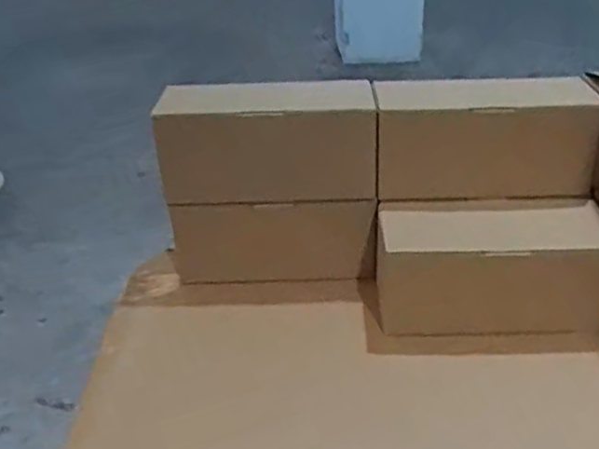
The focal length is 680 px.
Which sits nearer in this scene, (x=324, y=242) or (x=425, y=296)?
(x=425, y=296)

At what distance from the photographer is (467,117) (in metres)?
0.66

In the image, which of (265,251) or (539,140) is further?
(265,251)

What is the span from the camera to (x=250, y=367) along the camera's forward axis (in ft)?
2.25

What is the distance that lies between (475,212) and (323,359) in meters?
0.21

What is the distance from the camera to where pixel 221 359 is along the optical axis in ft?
2.25

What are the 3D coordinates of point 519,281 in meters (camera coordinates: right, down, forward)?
(0.203, 0.053, 0.626)

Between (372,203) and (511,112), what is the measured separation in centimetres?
16.4

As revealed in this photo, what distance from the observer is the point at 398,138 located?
26.18 inches

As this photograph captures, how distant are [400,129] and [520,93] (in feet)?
0.44

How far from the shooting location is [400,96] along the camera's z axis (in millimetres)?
708

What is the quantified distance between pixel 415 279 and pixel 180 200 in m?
0.26

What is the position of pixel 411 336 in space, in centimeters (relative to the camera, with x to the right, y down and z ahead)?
(11.0, 11.0, 66.6)

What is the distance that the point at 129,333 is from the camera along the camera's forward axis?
2.267 feet

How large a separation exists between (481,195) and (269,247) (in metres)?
0.23

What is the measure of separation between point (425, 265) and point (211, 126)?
249 millimetres

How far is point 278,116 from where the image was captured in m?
0.66

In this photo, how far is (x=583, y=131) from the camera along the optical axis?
66.0 centimetres

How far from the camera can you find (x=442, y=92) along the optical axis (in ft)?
2.31

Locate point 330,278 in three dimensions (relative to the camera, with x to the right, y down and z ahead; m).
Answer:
(0.034, 0.060, 0.748)
